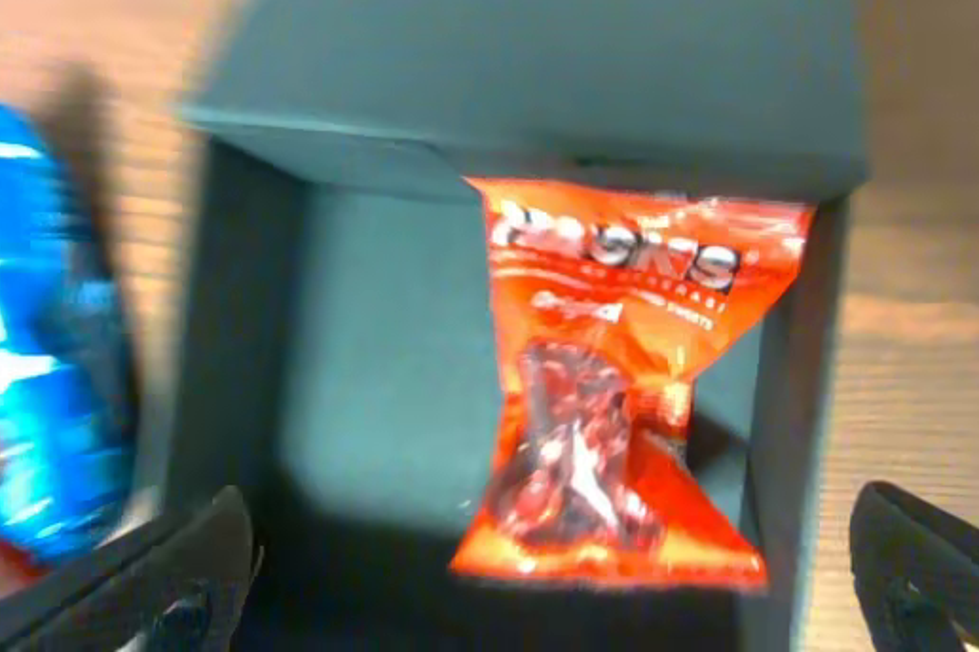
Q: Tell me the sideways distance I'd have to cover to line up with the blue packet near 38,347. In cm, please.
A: Left by 19.7cm.
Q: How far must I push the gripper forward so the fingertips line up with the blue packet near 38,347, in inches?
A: 5.4in.
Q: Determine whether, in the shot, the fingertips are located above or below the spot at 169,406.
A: Below.
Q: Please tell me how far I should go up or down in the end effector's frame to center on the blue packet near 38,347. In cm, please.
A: Down by 4.2cm.
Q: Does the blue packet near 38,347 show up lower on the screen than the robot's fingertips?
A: No.
